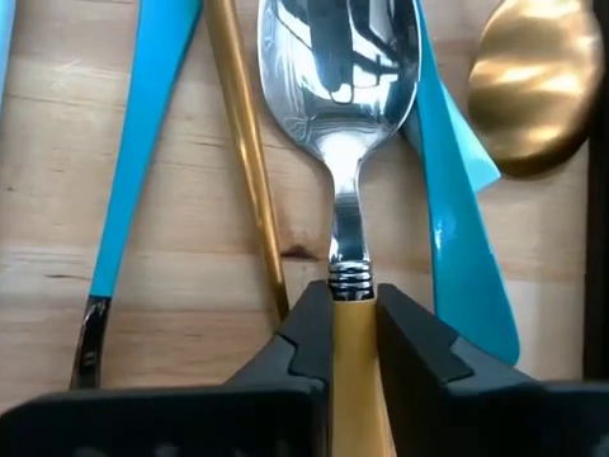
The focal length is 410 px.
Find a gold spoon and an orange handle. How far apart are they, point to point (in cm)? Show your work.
Gold spoon: at (539, 88), depth ~ 10.7 cm
Orange handle: at (355, 362), depth ~ 9.4 cm
Gap across the image ~ 8.3 cm
Depth gap = 10.7 - 9.4 = 1.3 cm
Straight-line distance = sqrt(gap across the image**2 + depth gap**2) = sqrt(8.3**2 + 1.3**2) = 8.4 cm
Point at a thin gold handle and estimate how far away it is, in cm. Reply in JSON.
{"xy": [248, 165], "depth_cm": 9.8}
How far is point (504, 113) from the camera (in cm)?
10.8
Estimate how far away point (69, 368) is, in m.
0.09
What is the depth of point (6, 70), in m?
0.09
